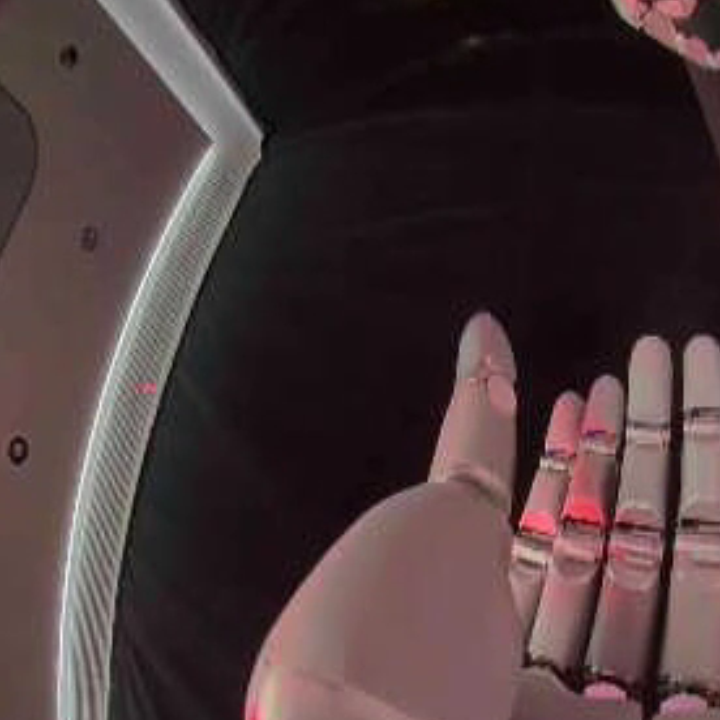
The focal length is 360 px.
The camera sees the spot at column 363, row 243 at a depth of 96.2 cm.
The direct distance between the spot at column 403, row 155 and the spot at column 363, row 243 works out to 30.4 cm.
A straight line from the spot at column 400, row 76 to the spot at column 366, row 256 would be 74.5 cm long.
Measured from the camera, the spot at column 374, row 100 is 133.0 cm away.
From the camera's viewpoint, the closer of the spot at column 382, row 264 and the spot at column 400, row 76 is the spot at column 382, row 264.
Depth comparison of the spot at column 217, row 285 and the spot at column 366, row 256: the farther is the spot at column 217, row 285.
